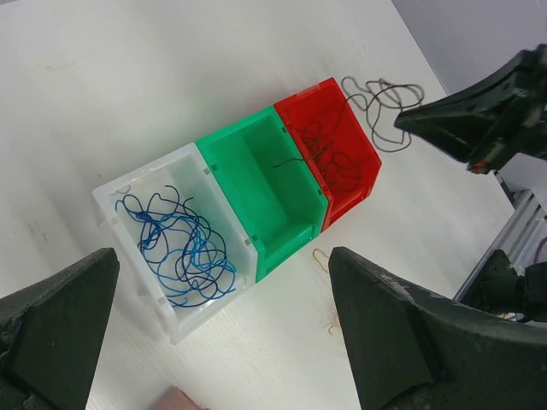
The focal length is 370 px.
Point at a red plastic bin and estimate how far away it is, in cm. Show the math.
Location: (335, 149)
Edges: (309, 88), (355, 205)
Apparent size = √((355 − 309)² + (205 − 88)²) = 126 px
True size ≈ 18.2 cm
Depth = focal length × true size ÷ apparent size = 370 × 18.2 ÷ 126 = 53.4 cm
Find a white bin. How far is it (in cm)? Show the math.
Location: (179, 170)
Edges: (138, 169), (218, 309)
Apparent size = √((218 − 138)² + (309 − 169)²) = 161 px
True size ≈ 17.8 cm
Depth = focal length × true size ÷ apparent size = 370 × 17.8 ÷ 161 = 40.9 cm
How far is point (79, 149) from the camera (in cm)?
42.6
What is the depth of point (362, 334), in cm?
11.2
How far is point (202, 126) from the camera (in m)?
0.499
